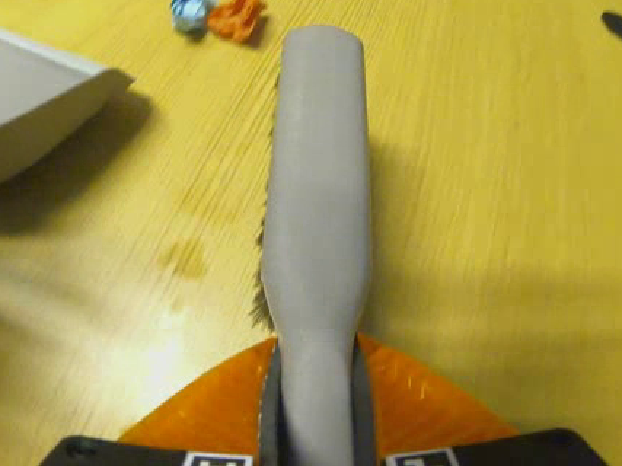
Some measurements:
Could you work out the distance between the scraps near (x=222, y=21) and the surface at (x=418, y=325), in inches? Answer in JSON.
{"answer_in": 11.0}

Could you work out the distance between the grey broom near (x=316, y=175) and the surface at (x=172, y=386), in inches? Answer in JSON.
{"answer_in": 6.0}

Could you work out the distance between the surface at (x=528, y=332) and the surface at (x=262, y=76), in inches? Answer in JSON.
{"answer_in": 10.1}

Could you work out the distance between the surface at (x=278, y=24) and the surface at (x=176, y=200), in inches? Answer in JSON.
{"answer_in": 7.4}

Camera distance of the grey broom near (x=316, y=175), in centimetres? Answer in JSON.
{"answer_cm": 13.5}

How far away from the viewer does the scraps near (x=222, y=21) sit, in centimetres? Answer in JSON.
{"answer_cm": 31.6}

